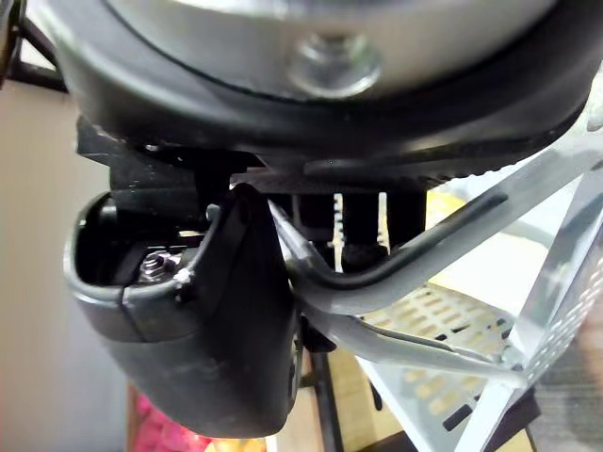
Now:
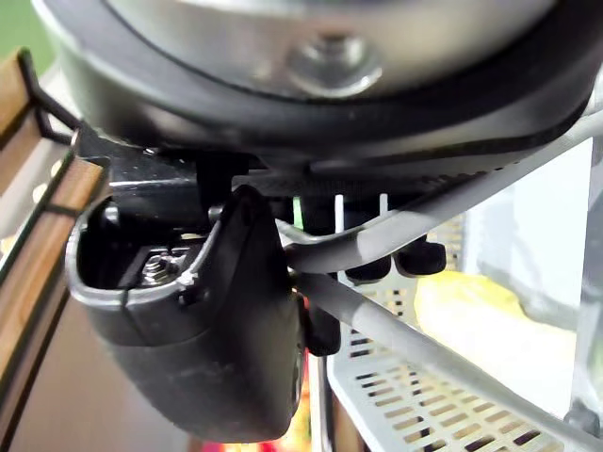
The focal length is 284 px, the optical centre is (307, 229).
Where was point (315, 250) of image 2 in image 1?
moved
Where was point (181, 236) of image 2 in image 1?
moved
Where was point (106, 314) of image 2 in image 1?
on the gripper
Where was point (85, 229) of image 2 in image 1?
on the gripper
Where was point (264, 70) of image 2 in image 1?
moved
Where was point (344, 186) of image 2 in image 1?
on the gripper
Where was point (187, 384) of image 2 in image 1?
on the gripper
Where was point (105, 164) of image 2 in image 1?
on the gripper
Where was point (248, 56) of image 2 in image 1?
moved
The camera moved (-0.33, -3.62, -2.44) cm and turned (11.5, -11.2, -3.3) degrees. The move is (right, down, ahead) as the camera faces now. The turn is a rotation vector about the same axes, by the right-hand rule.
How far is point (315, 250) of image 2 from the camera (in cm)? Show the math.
Same point in image 1: it moved, so can't triangulate
Depth by eye ≈ 8.7 cm
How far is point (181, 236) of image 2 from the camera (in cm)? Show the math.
Same point in image 1: it moved, so can't triangulate
Depth by eye ≈ 6.5 cm
